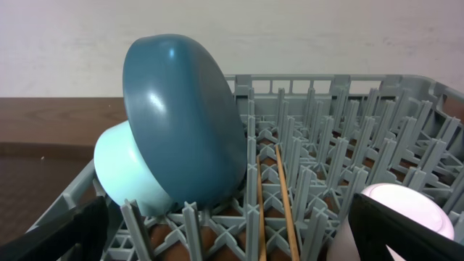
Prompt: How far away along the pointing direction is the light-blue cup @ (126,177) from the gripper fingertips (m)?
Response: Around 0.112 metres

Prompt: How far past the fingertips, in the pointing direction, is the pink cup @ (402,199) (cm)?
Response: Around 6.8 centimetres

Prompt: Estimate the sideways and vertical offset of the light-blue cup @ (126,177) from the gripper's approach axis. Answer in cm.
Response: 9.9 centimetres left, 6.4 centimetres down

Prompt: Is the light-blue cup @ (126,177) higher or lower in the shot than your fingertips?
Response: Higher

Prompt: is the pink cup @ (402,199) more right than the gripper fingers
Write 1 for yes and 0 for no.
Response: 1

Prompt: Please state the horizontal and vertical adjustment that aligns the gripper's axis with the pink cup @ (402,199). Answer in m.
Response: 0.130 metres right, 0.050 metres down

